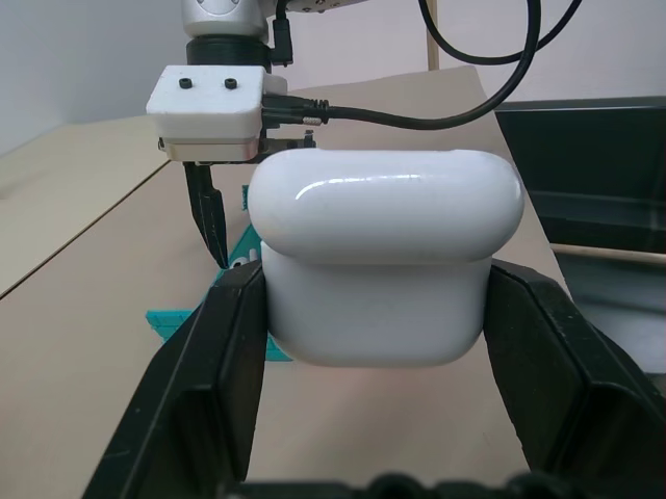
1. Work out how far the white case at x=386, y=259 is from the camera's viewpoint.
Looks like 8 cm.
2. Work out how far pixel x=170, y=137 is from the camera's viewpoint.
Looks like 17 cm.
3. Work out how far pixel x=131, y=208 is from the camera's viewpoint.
Looks like 40 cm.
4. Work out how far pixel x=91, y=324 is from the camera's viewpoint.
Looks like 25 cm.
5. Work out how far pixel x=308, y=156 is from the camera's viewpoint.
Looks like 7 cm.
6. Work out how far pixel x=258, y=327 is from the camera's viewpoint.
Looks like 9 cm.
